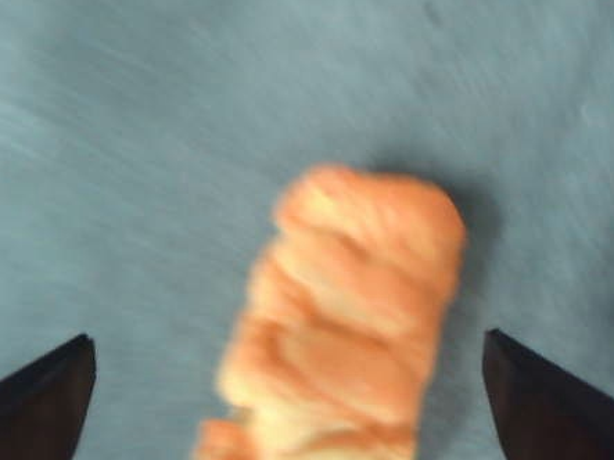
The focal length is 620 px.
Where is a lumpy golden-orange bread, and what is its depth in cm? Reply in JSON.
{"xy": [325, 374], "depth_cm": 16.7}
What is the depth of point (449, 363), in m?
0.19
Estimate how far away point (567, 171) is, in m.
0.20
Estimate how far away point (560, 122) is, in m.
0.20
